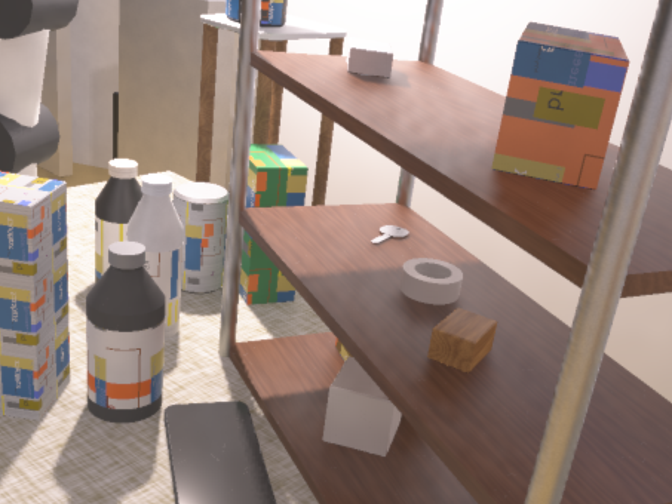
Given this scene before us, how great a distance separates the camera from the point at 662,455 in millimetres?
496

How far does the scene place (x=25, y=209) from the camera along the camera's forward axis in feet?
2.16

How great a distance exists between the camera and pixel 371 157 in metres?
1.40

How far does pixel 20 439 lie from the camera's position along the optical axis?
708mm

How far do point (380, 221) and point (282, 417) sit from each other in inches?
8.64

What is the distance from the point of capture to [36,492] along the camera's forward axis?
64.9cm

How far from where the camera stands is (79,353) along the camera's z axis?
845 millimetres

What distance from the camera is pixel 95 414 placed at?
0.75 meters

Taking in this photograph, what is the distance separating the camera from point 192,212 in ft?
3.13

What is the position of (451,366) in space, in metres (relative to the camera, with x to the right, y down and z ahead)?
(0.082, 0.081, 0.570)

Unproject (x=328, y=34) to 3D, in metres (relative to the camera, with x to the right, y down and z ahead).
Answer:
(-0.008, -0.275, 1.047)

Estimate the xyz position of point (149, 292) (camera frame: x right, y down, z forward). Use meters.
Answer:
(-0.160, 0.035, 0.716)

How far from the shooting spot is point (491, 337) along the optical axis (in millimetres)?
589
